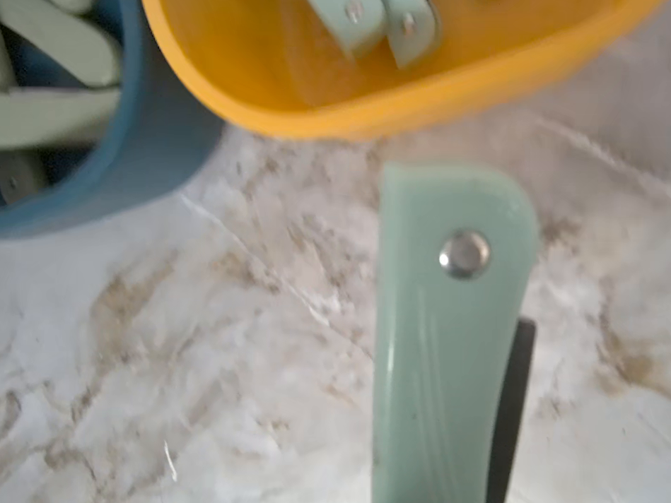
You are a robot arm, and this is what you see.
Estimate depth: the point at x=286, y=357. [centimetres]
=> Its depth is about 21.8 centimetres.
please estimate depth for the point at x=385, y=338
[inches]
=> It's about 2.8 inches away.
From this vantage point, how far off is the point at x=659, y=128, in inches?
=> I'd estimate 6.4 inches.
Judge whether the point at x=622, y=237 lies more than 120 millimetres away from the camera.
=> yes
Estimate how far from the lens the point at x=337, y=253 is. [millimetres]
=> 209 millimetres or so.
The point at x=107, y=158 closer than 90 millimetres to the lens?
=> no
